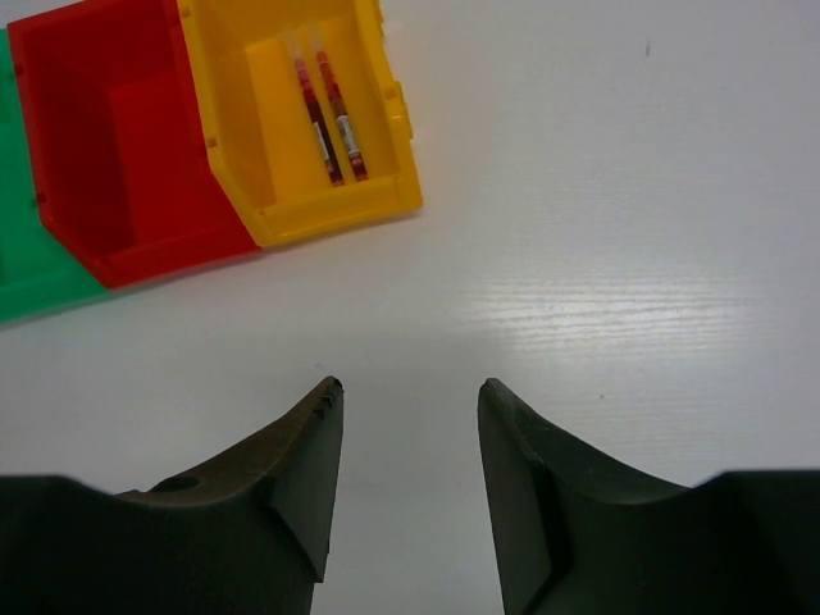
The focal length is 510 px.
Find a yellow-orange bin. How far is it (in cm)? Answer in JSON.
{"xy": [265, 163], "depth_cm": 37.1}
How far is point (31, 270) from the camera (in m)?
0.40
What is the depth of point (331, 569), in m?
0.35
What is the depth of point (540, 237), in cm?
35.3
